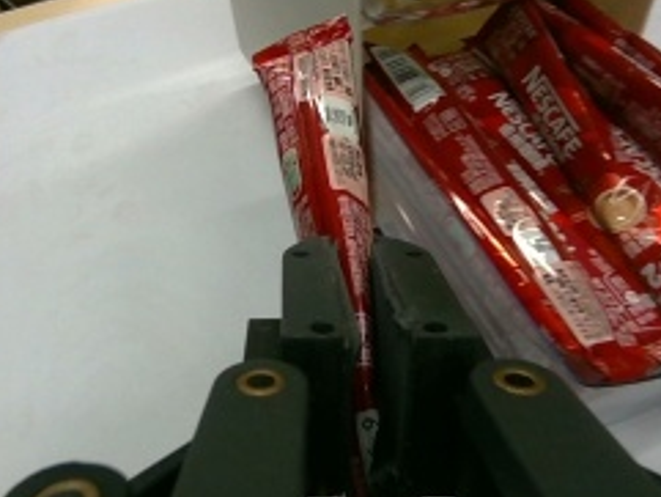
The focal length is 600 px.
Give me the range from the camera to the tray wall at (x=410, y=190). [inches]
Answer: 7.8
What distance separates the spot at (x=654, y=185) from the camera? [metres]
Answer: 0.188
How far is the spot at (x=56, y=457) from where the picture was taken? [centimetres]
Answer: 20.3
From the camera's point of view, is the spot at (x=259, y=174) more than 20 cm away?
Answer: Yes
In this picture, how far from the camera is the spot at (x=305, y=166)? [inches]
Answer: 4.9
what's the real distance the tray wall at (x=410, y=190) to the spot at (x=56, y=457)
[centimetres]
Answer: 15.2
